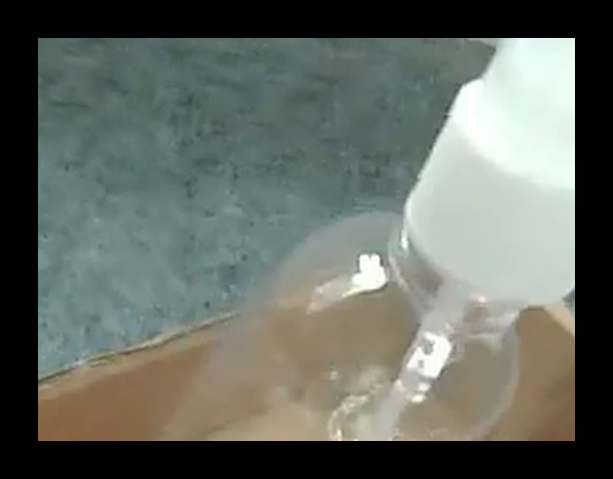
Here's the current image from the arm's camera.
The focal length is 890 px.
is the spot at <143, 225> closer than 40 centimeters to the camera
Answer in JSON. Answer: {"value": true}
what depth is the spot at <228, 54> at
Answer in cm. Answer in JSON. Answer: {"value_cm": 31.6}
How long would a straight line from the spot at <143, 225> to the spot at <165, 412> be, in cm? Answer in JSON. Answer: {"value_cm": 7.5}
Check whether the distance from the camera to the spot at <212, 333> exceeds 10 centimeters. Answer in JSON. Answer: {"value": true}
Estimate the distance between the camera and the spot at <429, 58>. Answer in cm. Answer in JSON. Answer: {"value_cm": 35.8}
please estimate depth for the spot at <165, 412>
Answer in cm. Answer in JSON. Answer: {"value_cm": 19.1}
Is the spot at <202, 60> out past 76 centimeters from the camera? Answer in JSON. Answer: {"value": false}
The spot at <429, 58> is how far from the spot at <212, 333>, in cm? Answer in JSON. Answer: {"value_cm": 20.7}
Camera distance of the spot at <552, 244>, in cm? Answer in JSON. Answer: {"value_cm": 10.2}
